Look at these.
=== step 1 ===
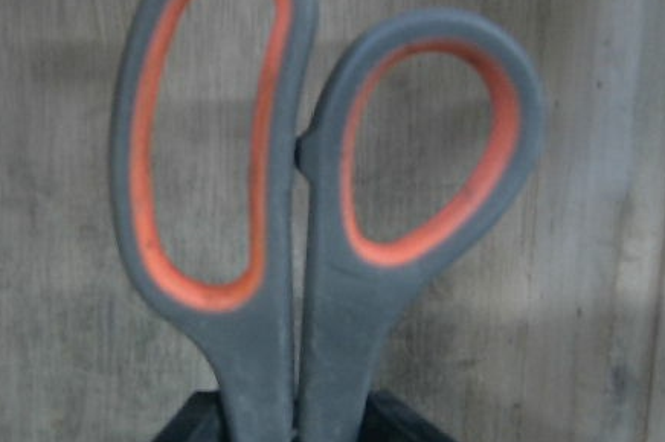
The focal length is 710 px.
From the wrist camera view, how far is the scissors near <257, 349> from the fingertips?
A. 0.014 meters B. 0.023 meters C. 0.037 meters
C
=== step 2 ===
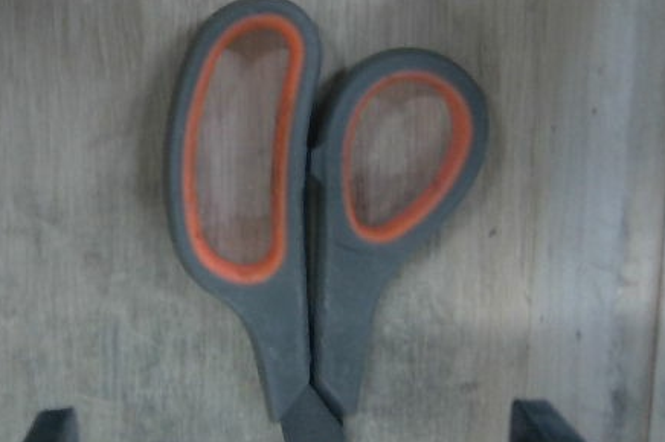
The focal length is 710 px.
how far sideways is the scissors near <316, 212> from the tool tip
right by 0.008 meters
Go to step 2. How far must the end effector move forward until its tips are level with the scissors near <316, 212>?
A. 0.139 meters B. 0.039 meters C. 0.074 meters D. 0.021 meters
D
